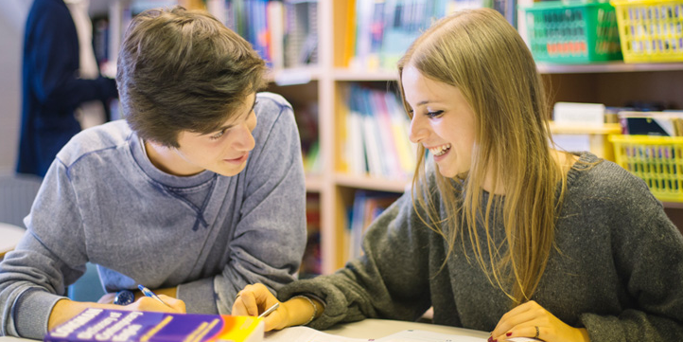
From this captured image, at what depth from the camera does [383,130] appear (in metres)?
2.33

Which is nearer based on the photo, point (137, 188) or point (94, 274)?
point (137, 188)

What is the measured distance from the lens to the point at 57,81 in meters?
2.40

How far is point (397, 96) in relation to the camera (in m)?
2.30

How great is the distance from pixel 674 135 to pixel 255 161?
0.99 metres

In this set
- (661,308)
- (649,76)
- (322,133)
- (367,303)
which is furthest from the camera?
(322,133)

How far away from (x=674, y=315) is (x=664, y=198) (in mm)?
730

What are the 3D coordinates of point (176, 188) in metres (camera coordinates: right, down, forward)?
(-0.30, 0.03, 1.26)

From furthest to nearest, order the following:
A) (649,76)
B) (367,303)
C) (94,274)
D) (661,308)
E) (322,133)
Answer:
(322,133), (649,76), (94,274), (367,303), (661,308)

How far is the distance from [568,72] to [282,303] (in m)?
1.25

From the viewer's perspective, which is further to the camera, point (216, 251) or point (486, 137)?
point (216, 251)

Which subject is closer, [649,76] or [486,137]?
[486,137]

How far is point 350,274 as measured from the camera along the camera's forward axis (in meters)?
1.25

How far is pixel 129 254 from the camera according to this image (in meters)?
1.26

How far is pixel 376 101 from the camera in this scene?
7.70 ft

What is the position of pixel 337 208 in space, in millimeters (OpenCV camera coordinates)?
(-16, 138, 2483)

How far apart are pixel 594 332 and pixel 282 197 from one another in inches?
23.3

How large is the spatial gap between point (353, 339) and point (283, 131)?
1.55 ft

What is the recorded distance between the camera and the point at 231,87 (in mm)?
1079

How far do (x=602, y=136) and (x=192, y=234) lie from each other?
107 cm

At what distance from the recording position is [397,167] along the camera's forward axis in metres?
2.33

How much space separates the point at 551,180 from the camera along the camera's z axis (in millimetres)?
1098

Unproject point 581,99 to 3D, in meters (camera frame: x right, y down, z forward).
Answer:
(0.74, -0.22, 2.09)
